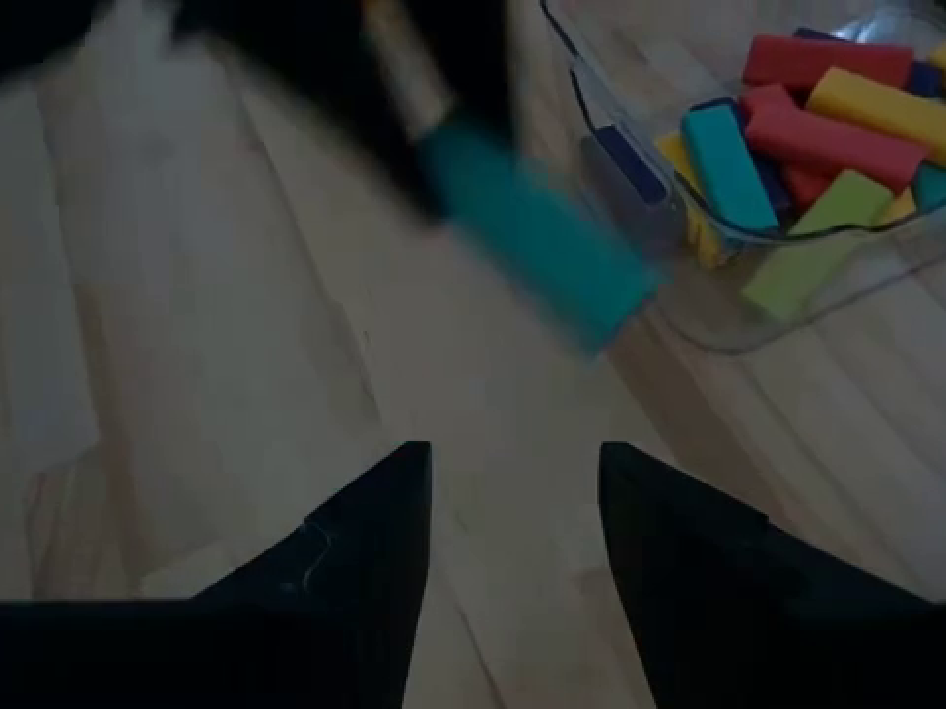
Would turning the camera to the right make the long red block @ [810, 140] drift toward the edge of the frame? no
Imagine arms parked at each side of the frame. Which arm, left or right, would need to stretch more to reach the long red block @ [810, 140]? left
